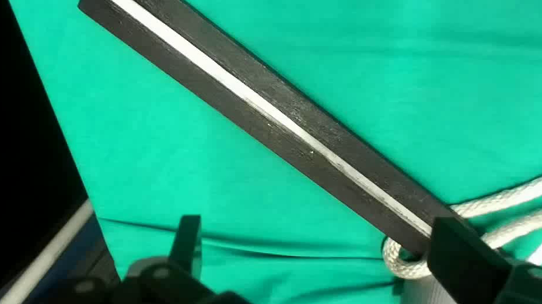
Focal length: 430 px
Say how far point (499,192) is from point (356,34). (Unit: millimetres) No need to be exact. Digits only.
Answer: 240
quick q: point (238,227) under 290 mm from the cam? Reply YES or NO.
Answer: NO.
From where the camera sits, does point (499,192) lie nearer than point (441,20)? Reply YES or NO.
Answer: NO.
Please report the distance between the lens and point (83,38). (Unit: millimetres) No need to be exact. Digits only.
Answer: 429
